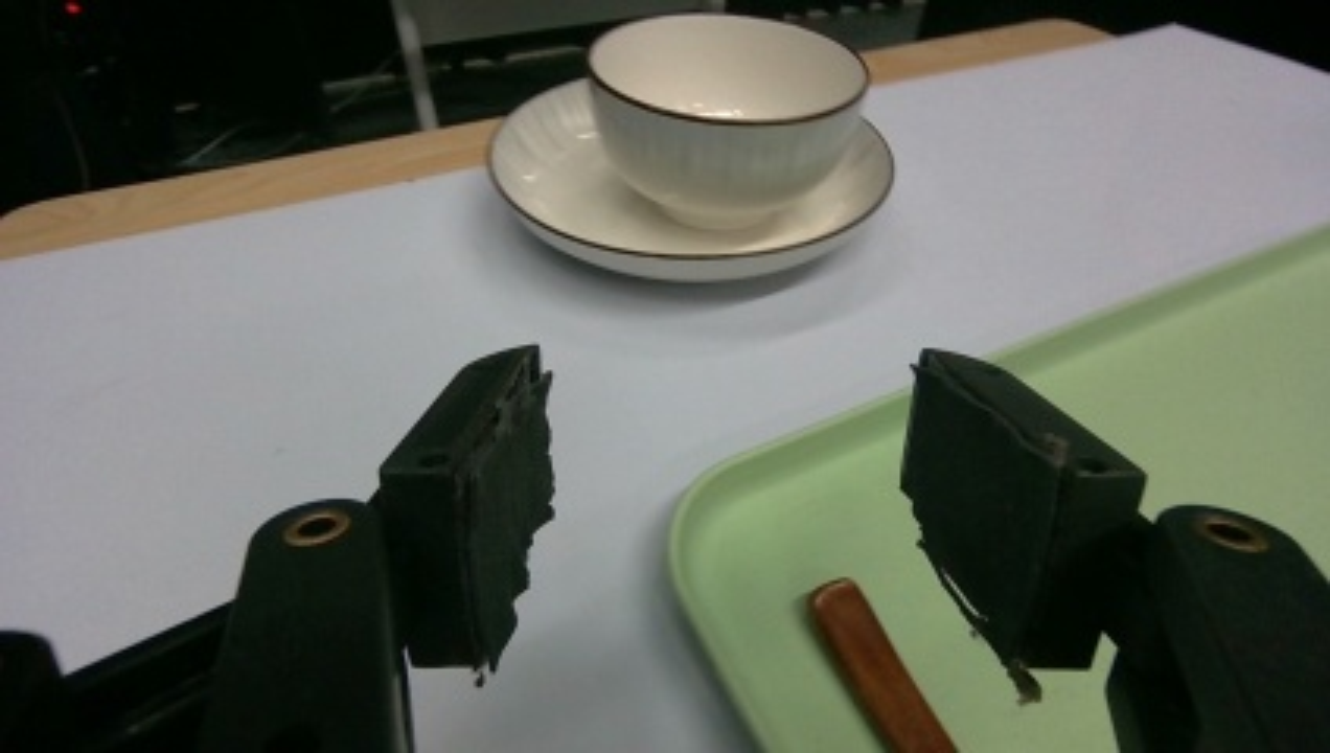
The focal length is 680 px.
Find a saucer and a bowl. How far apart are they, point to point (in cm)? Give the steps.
Saucer: at (578, 208), depth: about 31.4 cm
Bowl: at (726, 92), depth: about 31.6 cm
Difference across the image: about 8.8 cm
Depth difference = 31.6 - 31.4 = 0.2 cm
Straight-line distance = sqrt(difference across the image^2 + depth difference^2) = sqrt(8.8^2 + 0.2^2) = 8.8 cm
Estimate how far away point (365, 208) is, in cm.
32.7
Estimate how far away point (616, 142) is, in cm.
26.6
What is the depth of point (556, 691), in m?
0.170
